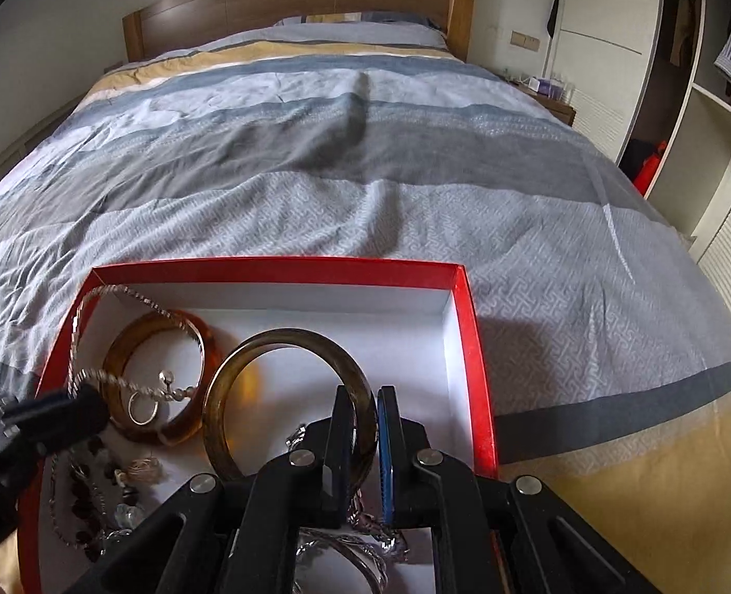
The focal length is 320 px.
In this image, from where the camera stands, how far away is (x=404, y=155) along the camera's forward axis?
0.273 m

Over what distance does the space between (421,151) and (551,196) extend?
128 mm

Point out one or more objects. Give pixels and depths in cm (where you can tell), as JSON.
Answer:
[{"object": "red box", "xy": [477, 374], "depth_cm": 10.7}, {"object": "brown bangle", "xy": [275, 343]}, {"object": "bed", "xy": [305, 166], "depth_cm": 24.0}, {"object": "amber bangle", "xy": [161, 374]}]

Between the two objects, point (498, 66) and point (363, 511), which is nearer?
point (363, 511)

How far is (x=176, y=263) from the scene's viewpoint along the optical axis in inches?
5.53

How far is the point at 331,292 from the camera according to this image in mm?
150

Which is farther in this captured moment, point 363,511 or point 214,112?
point 214,112

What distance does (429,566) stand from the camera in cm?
9.1

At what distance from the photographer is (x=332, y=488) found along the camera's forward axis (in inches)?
2.68

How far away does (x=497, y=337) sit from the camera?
15.1cm

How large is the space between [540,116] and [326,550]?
0.602 meters

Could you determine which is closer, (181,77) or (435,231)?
(435,231)

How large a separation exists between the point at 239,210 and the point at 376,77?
52.8 cm

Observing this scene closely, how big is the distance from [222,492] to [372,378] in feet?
0.294

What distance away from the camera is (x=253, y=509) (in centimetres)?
5.6

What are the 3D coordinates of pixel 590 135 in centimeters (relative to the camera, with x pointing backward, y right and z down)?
(-104.1, 100.5, -74.3)

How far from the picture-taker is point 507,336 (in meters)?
0.151

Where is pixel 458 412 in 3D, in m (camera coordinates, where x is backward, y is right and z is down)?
(-0.124, 0.039, 0.048)
